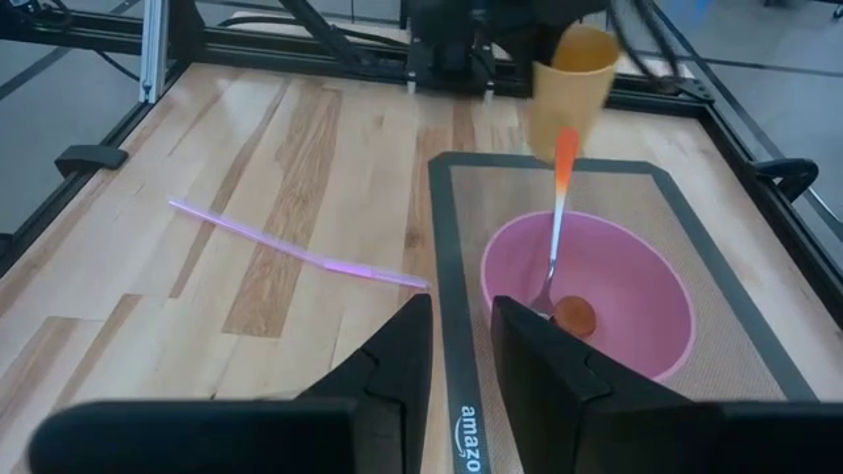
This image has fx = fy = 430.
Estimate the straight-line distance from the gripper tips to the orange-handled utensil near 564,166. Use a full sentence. Distance from the claw tips to the orange-handled utensil near 564,166 is estimated at 270 millimetres.
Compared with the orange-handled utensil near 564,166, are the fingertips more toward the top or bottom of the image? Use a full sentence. The fingertips are closer to the bottom edge than the orange-handled utensil near 564,166.
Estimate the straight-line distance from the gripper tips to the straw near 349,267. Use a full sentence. Distance from the claw tips to the straw near 349,267 is estimated at 280 millimetres.
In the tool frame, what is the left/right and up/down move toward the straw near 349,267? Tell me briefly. It's 76 millimetres to the left and 101 millimetres down.
